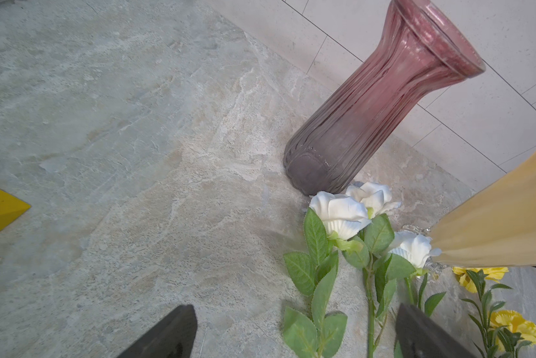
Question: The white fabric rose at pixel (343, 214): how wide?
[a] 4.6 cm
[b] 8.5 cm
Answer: [a]

